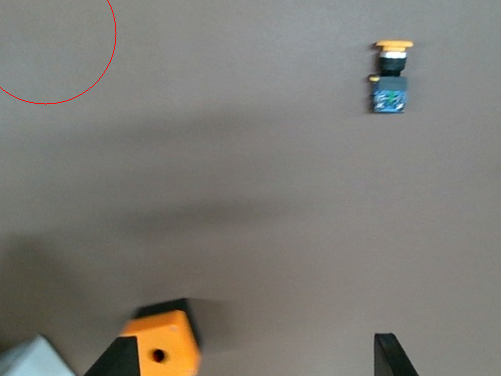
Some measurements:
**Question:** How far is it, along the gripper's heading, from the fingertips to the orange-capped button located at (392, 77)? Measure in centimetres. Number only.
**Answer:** 29.3

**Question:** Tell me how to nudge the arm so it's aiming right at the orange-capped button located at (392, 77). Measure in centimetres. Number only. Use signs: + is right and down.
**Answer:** [13.3, -15.7]

